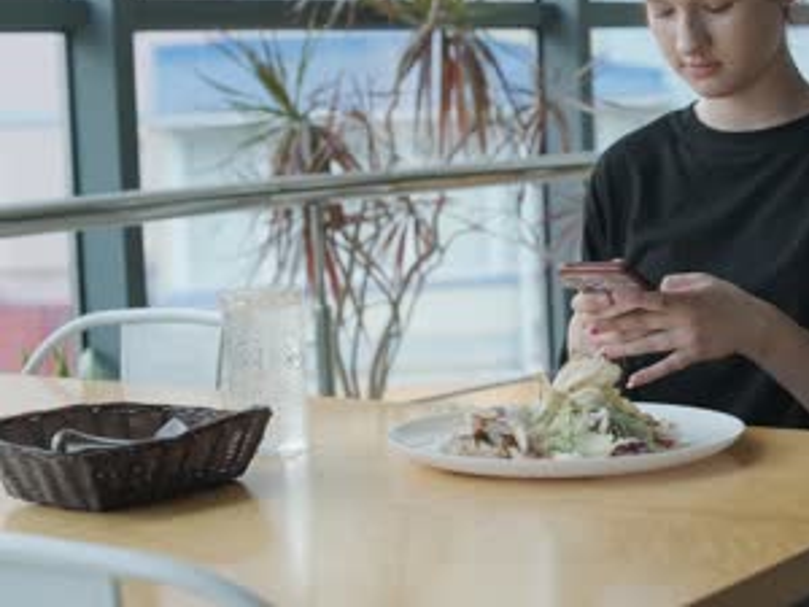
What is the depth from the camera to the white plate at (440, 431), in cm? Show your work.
Edge pixels: (392, 447), (743, 431)
Physical size across the view ≈ 28.5 cm
Size in the image = sqrt((743 - 392)^2 + (447 - 431)^2) = 351 px
Focal length ≈ 2170 px
Depth = focal length * physical size / size in the image = 2170 * 28.5 / 351 = 176.2 cm
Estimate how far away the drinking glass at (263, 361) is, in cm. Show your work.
Edge pixels: (262, 287), (265, 453)
Physical size across the view ≈ 14.4 cm
Size in the image = sqrt((265 - 262)^2 + (453 - 287)^2) = 166 px
Depth = focal length * physical size / size in the image = 2170 * 14.4 / 166 = 188.2 cm
